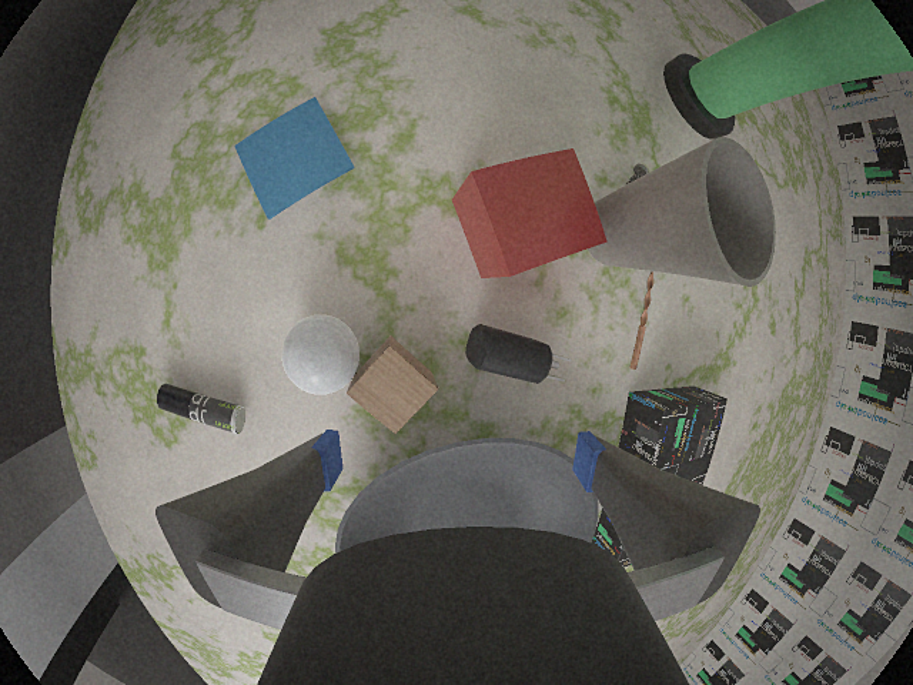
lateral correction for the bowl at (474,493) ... right
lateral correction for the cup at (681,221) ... right
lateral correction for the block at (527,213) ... right
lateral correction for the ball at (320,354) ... left
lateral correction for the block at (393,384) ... left
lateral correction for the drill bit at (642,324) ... right
